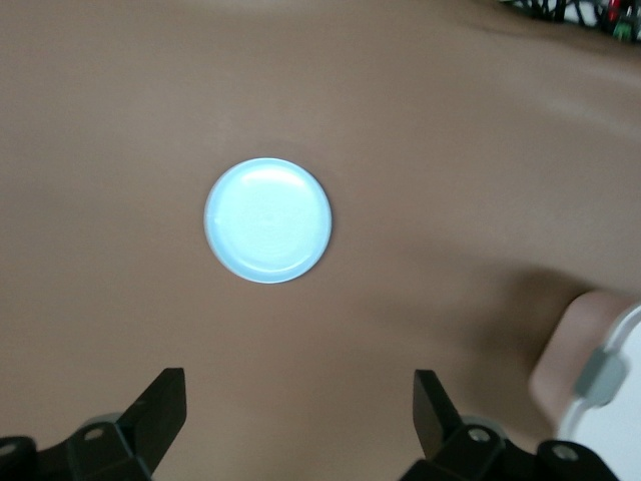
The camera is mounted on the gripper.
For alignment with the container near (601,381), the direction of travel is right.
The approach depth from the fingertips to the container near (601,381) is about 26 cm.
